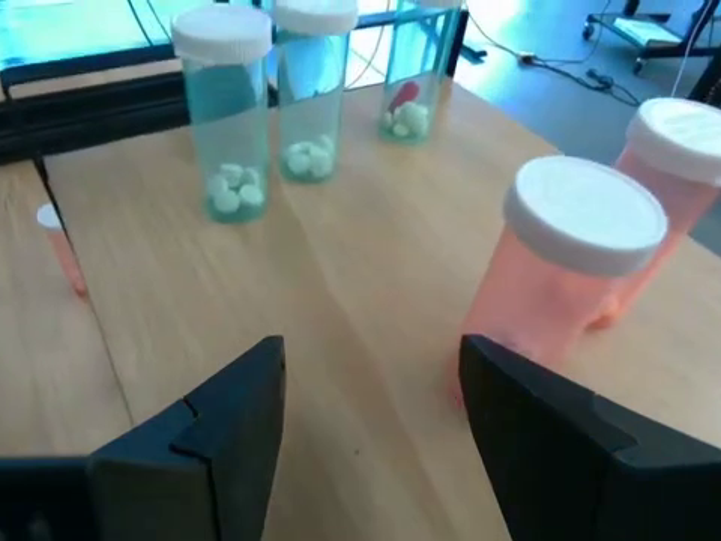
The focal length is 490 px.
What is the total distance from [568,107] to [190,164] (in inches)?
107.67

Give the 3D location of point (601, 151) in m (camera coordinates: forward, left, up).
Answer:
(2.265, -1.095, 0.544)

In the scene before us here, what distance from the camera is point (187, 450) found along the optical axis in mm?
58

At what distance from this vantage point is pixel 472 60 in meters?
2.815

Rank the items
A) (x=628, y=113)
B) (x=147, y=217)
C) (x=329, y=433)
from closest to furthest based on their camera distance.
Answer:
(x=329, y=433), (x=147, y=217), (x=628, y=113)

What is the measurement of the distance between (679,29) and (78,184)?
387.8 centimetres

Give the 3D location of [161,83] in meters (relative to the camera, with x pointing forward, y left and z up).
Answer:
(0.483, 0.203, 0.191)

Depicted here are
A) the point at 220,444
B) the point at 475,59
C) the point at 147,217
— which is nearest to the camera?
the point at 220,444

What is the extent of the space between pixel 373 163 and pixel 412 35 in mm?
49

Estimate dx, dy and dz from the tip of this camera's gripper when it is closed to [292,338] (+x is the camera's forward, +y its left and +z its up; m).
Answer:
(0.024, 0.024, 0.000)

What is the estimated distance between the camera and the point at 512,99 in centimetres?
253.3

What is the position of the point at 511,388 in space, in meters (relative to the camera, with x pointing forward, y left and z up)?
(0.082, -0.025, -0.020)

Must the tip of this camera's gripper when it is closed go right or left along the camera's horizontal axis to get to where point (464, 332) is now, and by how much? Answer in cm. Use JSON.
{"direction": "right", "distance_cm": 2.1}

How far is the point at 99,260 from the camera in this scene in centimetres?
14.4

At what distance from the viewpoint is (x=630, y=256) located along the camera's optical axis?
8.0 cm

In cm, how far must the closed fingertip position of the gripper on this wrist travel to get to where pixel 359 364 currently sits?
2.4

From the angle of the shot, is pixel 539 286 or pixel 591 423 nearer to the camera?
pixel 591 423

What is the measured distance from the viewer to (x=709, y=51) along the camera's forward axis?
2.815 m

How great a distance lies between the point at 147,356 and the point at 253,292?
3.5cm

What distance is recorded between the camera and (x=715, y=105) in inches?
87.95

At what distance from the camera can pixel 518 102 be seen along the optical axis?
98.90 inches

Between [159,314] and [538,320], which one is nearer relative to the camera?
[538,320]

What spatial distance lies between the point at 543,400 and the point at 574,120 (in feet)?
8.834

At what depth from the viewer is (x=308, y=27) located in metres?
0.140

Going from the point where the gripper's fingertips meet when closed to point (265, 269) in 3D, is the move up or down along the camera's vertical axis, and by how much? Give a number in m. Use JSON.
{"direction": "up", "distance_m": 0.019}

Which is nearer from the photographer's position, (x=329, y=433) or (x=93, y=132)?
(x=329, y=433)

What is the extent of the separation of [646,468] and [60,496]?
0.187 feet
